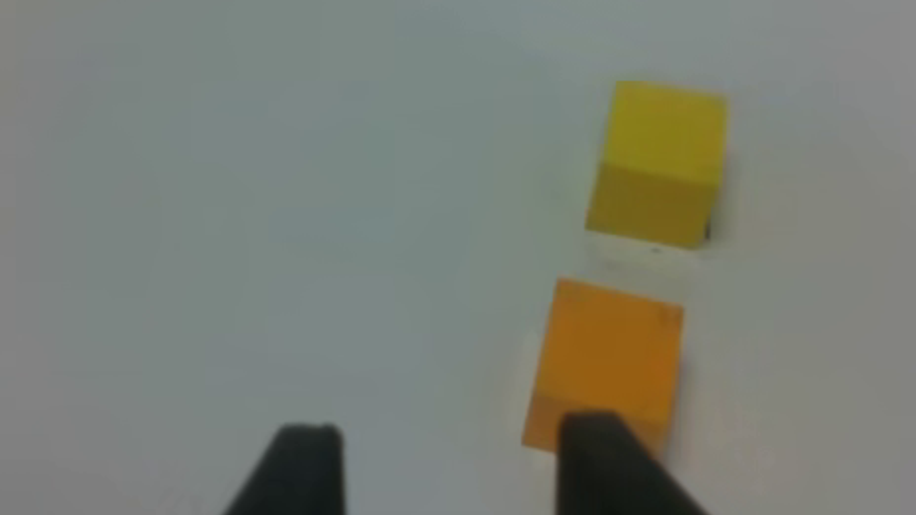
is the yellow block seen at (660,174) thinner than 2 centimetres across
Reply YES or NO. NO
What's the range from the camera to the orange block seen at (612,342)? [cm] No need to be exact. 36 centimetres.
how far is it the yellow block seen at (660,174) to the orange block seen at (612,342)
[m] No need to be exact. Best guess: 0.07 metres.
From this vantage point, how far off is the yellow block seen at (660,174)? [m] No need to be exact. That's 0.40 metres.
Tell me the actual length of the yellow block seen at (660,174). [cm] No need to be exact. Somewhere around 5 centimetres.
